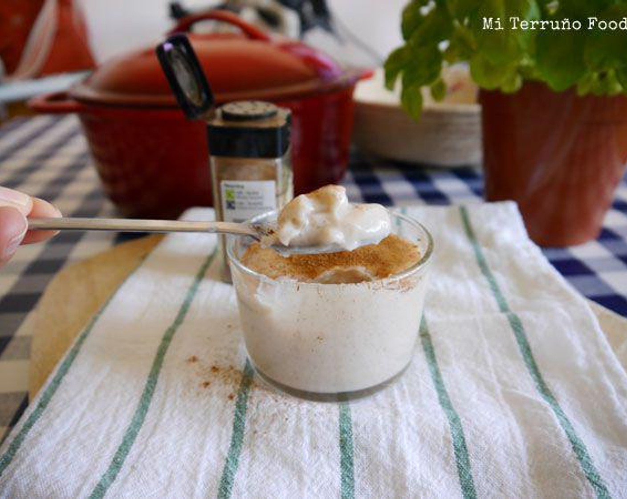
* **required jaw opening for the dessert in glass:** 0.087 m
* **the spice shaker jar at (234, 142) width across:** 0.046 m
* **the dessert in glass at (333, 297) → the spice shaker jar at (234, 142) length:** 0.110 m
